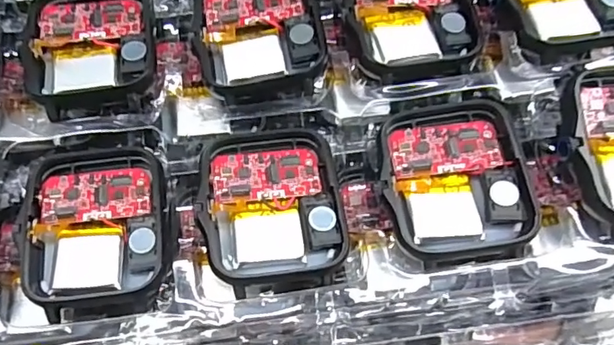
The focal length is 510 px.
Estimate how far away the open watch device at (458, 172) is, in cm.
13.8
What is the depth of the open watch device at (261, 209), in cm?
13.8
